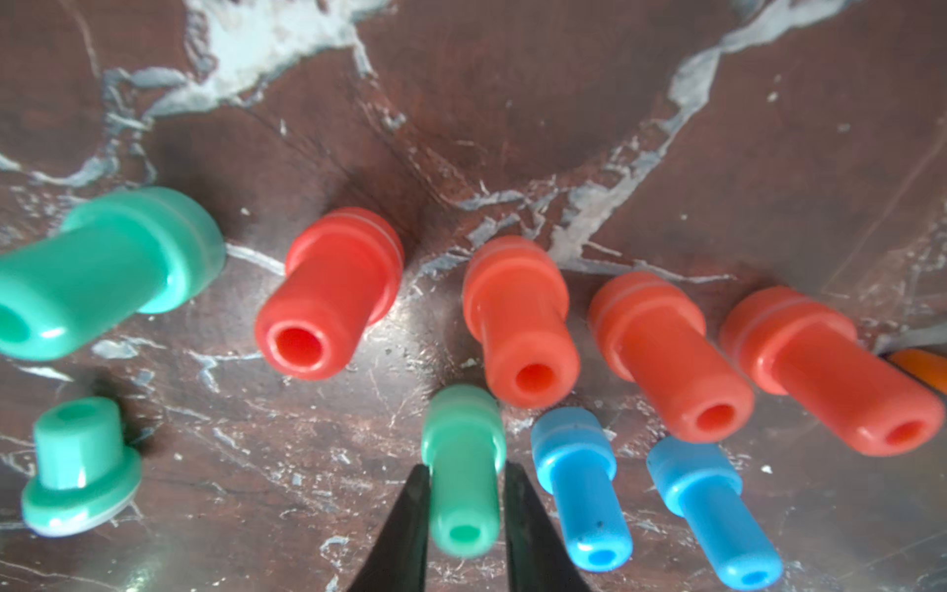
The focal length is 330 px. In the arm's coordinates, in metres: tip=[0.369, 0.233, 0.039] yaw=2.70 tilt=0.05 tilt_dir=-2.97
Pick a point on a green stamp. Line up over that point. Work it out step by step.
Green stamp: at (464, 477)
Where the gripper would land: (467, 480)
Error right in the picture ~ -0.002 m
Error up in the picture ~ 0.008 m
Picture right, in the arm's axes = (cos(yaw), sin(yaw)) = (cos(2.70), sin(2.70)) = (-0.904, 0.427)
Picture up, in the arm's axes = (-sin(yaw), cos(yaw)) = (-0.427, -0.904)
Move = error right * picture right + error up * picture up = -0.002 * (-0.904, 0.427) + 0.008 * (-0.427, -0.904) = (-0.002, -0.008) m
Goal = tip + move = (0.369, 0.233) + (-0.002, -0.008) = (0.367, 0.225) m
Length of the move = sqrt((-0.002)**2 + (-0.008)**2) = 0.008 m
Lined up before moving (within 0.02 m)? 0.008 < 0.02, so yes
